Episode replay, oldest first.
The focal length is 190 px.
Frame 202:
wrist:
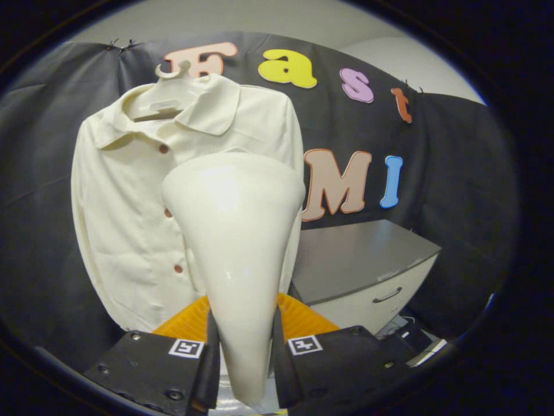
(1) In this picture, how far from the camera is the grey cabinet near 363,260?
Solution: 0.418 m
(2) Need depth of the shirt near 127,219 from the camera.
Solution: 0.219 m
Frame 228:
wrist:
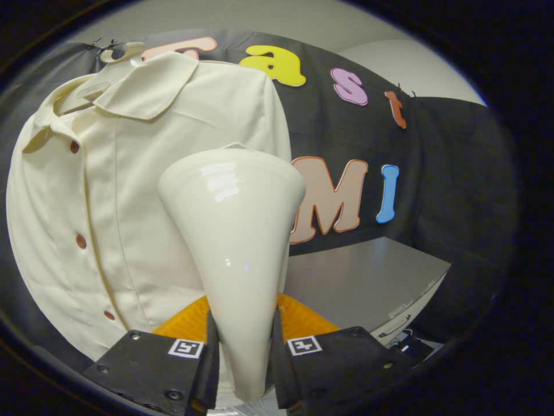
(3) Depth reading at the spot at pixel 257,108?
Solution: 0.151 m
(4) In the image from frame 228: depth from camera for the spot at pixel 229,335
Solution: 0.086 m
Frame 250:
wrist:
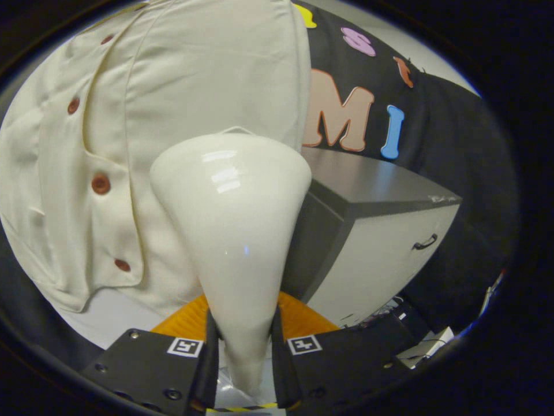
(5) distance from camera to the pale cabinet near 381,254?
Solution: 0.213 m
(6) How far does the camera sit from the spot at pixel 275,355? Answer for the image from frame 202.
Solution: 0.058 m
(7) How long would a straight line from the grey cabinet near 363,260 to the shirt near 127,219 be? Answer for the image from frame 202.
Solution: 0.501 m
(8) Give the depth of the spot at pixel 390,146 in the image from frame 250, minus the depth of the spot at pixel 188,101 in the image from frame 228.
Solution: 0.582 m
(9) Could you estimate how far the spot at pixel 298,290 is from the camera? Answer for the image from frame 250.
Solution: 0.185 m
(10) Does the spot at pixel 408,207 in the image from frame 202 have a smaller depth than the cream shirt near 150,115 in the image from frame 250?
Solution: No
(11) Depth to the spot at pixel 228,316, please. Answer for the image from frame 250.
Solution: 0.089 m
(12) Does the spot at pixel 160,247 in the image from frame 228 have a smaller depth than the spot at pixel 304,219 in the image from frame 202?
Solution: Yes
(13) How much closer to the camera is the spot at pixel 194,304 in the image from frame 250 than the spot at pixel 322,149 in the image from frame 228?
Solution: 0.467 m
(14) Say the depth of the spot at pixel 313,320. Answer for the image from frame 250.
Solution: 0.091 m
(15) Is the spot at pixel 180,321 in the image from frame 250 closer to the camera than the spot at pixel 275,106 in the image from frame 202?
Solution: Yes
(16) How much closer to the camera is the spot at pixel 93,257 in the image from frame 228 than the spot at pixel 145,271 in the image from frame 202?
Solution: 0.131 m
